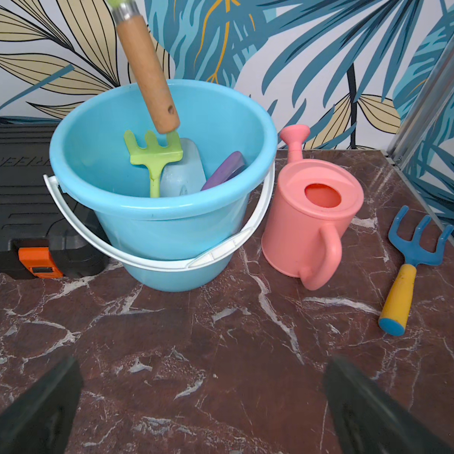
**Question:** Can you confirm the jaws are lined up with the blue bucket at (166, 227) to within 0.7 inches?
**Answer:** Nope

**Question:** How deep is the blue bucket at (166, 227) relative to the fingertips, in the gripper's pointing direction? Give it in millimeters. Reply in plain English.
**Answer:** Ignoring sideways offset, the blue bucket at (166, 227) is ahead of the fingertips along the gripper's pointing direction by 133 millimeters.

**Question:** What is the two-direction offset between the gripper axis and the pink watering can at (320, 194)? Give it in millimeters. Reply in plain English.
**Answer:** The in-plane displacement from the gripper axis to the pink watering can at (320, 194) amounts to 140 millimeters right and 20 millimeters down.

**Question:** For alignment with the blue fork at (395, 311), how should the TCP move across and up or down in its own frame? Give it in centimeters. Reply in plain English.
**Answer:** The alignment correction needed for the blue fork at (395, 311) in the gripper frame is 22.7 centimeters right and 13.3 centimeters down.

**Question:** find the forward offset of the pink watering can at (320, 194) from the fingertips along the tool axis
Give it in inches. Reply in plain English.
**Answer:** The along-axis distance from the fingertips to the pink watering can at (320, 194) works out to 9.0 inches.

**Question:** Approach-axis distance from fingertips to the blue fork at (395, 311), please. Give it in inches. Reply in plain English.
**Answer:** In the gripper's forward direction, the gap from the tips to the blue fork at (395, 311) measures 6.5 inches.

